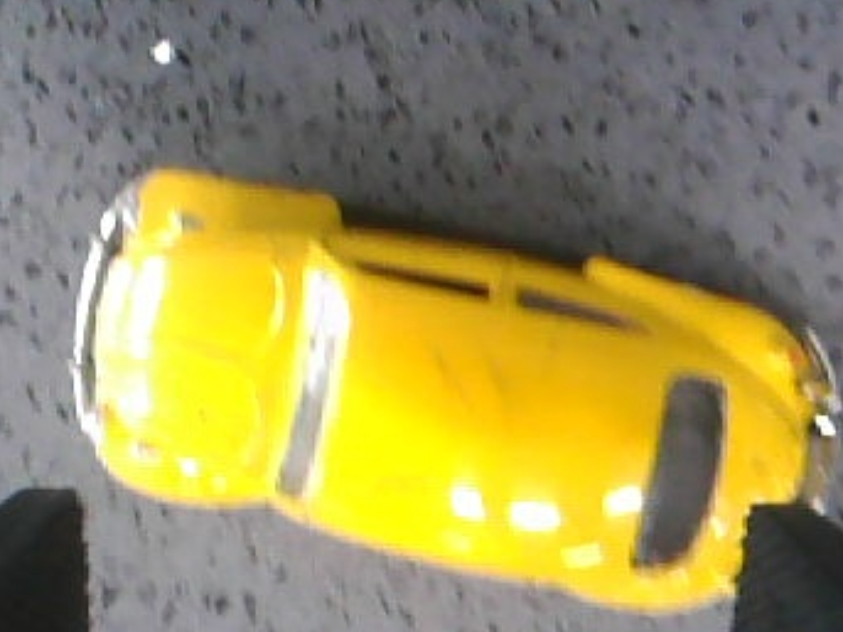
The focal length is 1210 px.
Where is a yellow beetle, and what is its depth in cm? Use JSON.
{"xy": [468, 406], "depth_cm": 15.3}
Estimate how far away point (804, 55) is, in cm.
18.4
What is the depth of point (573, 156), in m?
0.19
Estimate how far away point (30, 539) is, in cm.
10.0
